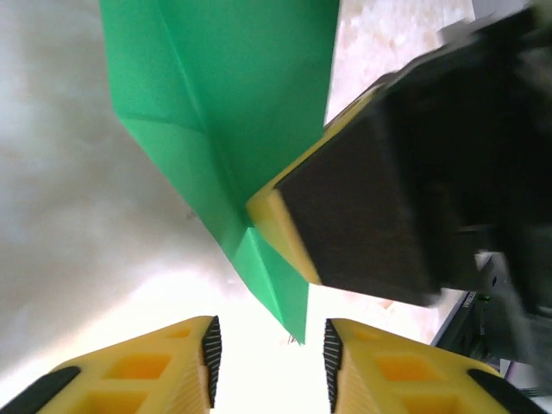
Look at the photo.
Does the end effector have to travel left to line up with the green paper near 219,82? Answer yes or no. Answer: Yes.
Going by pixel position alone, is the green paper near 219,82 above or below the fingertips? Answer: Above.
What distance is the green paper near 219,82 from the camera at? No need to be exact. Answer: About 12 cm.
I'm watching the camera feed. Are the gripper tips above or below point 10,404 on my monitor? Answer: Above.
